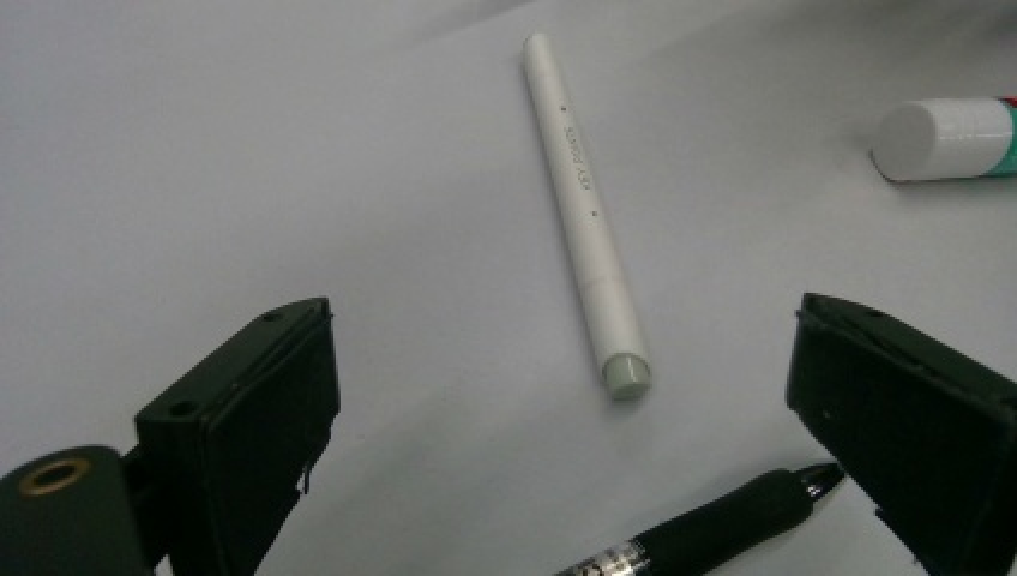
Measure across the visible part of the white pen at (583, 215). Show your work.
Actual size ≈ 1.2 cm
Edges: (563, 221), (603, 211)
Apparent size = √((603 − 563)² + (221 − 211)²) = 41 px
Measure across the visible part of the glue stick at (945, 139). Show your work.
Actual size ≈ 2.4 cm
Edges: (945, 99), (945, 176)
Apparent size = 176 − 99 = 77 px
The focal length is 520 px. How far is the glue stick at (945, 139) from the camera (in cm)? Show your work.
Distance = focal length × actual size ÷ apparent size = 520 × 2.4 ÷ 77 = 16.2 cm
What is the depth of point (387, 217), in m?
0.161
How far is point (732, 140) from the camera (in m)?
0.187
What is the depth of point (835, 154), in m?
0.185
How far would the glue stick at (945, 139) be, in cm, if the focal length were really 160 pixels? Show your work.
Distance = focal length × actual size ÷ apparent size = 160 × 2.4 ÷ 77 = 5.0 cm
